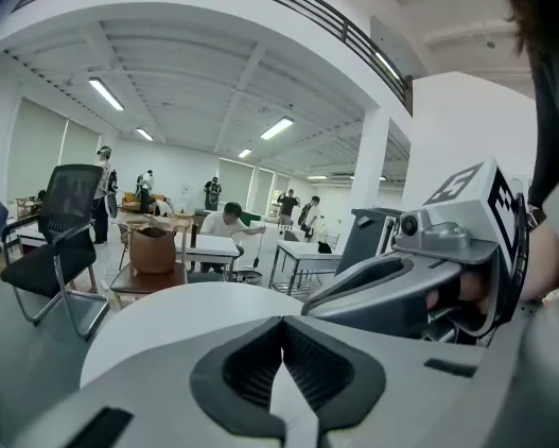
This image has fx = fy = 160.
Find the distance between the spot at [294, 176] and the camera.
around 5.34 m

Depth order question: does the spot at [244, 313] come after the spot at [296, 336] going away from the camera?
yes

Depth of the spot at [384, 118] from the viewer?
around 1.64 m

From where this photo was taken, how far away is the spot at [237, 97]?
around 2.24 m

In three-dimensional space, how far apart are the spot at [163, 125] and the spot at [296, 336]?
around 5.78 m

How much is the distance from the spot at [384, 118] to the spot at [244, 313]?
around 2.47 m

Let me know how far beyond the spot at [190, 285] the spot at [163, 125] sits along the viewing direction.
around 3.34 m

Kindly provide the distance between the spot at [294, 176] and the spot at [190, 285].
around 5.30 m

